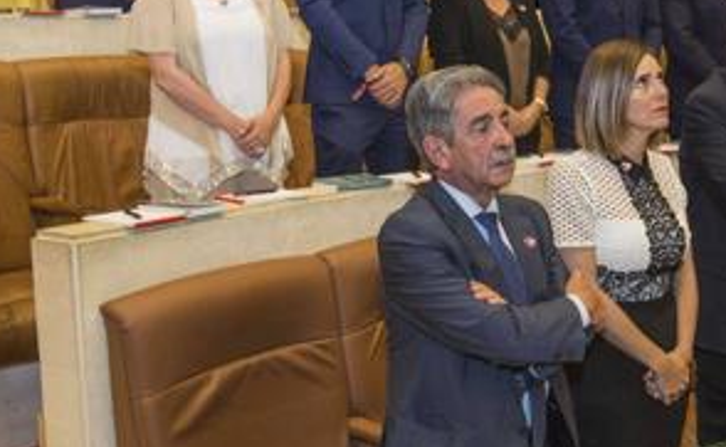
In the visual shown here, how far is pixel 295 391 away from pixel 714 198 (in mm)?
1032

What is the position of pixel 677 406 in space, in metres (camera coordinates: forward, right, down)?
(2.49, 0.67, 0.39)

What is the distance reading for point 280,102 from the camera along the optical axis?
3047 mm

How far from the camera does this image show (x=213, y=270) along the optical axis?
8.15 feet

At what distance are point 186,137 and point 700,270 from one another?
1.29 meters

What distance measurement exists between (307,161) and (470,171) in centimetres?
229

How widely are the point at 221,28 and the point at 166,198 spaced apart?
0.45 meters

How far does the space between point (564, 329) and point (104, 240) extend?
98 cm

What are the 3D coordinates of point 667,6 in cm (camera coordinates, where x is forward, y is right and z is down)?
(395, 105, -75)

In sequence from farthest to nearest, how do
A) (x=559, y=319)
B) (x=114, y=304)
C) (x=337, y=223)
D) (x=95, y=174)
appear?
(x=95, y=174) → (x=337, y=223) → (x=114, y=304) → (x=559, y=319)

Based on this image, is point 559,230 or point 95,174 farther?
point 95,174

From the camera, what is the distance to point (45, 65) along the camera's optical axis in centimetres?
359

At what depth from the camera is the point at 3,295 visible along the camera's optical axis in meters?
3.13

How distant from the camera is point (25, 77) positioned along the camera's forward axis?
355cm

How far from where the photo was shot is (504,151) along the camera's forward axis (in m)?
1.93

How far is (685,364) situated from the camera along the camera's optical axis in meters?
2.39

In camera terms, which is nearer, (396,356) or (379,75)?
(396,356)

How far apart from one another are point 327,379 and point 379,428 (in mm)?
152

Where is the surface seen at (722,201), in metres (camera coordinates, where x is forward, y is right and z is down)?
(2.61, 0.81, -0.05)

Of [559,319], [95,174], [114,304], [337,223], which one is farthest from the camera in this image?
[95,174]

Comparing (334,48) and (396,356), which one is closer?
(396,356)

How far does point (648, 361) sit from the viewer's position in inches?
91.0

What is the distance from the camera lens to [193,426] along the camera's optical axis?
2.30 meters
